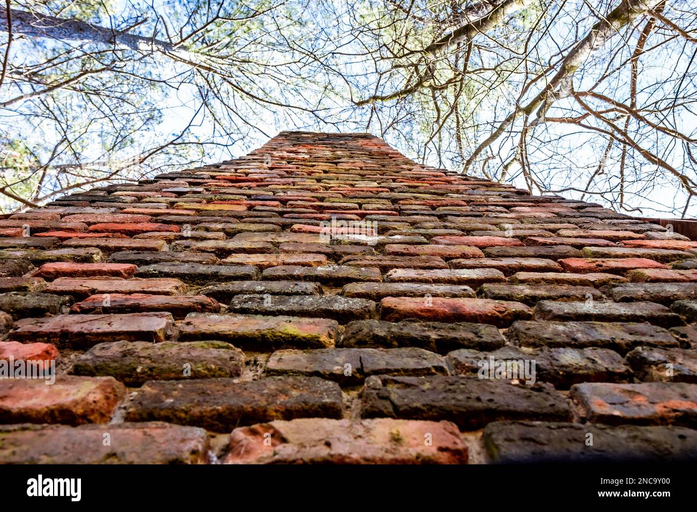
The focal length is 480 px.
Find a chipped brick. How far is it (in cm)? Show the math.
Position in the image: (348, 443)
Edges: (231, 443), (464, 443)
Size in pixels = 464 - 231 = 233 px
True size: about 20.0 cm
Distance from the camera = focal length * true size / size in pixels = 480 * 20.0 / 233 = 41.2 cm
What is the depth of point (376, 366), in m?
0.506
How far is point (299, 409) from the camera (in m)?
0.448
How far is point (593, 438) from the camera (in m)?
0.423
